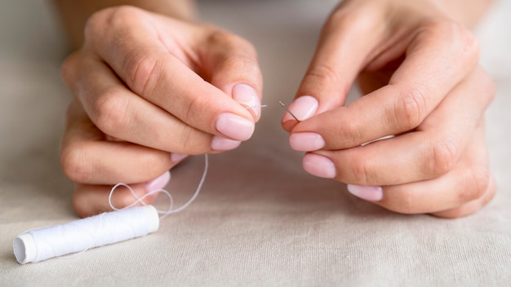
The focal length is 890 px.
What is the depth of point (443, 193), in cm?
32.1
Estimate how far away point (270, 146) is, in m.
0.386
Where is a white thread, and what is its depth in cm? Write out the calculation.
Position in the image: (96, 227)
Edges: (15, 255), (199, 192)
Apparent span = sqrt((199 - 15)^2 + (255 - 192)^2) = 194 px
Physical span: about 6.7 cm
Depth = focal length * physical span / apparent span = 890 * 6.7 / 194 = 30.7 cm
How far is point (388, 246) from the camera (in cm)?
30.5
